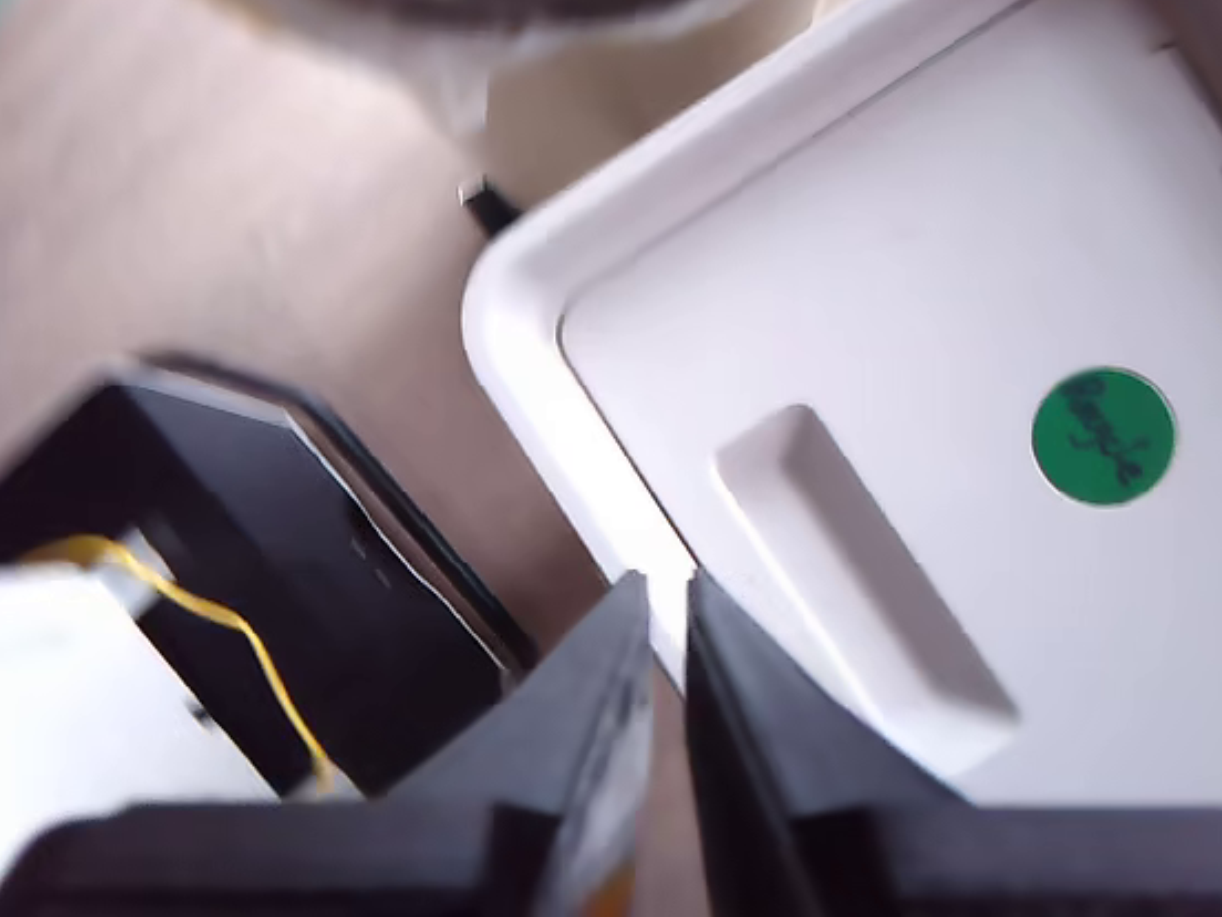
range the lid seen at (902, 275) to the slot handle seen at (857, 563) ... 7.5 cm.
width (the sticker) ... 3.5 cm.
